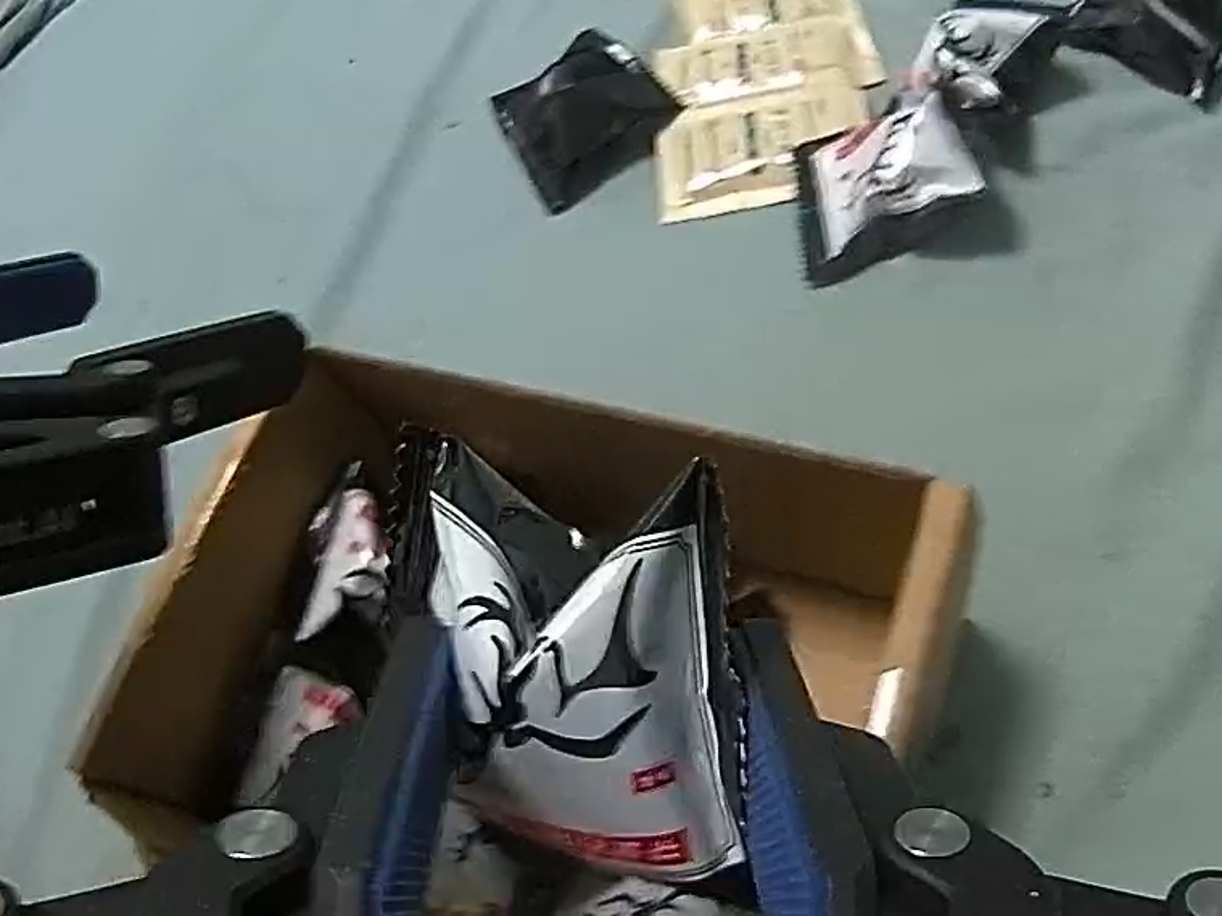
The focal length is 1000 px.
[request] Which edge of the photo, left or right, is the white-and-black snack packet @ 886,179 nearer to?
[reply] right
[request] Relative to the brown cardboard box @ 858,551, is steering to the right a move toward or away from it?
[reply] toward
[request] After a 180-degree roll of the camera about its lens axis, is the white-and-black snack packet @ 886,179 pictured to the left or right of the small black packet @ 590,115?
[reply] left
